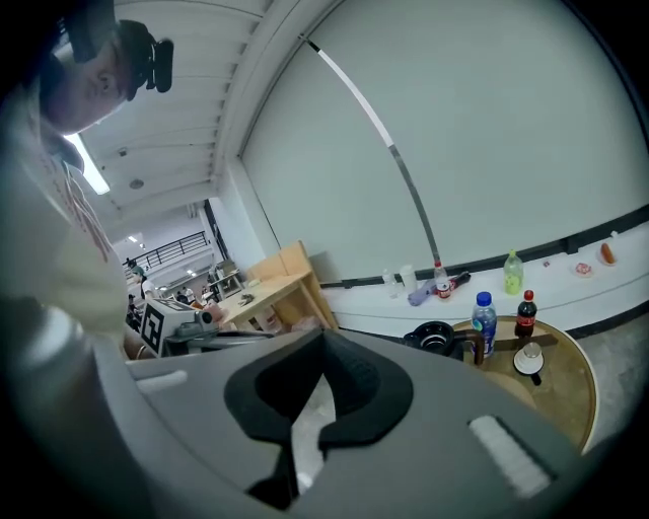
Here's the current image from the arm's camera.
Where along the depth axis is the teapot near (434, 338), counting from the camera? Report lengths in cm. 27.9
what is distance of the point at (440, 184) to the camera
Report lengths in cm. 63.8
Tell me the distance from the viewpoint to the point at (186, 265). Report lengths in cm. 510.8
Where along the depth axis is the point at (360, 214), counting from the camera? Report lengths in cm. 103.6
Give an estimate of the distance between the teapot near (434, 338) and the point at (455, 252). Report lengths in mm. 671
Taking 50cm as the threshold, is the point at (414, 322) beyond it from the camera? Yes.
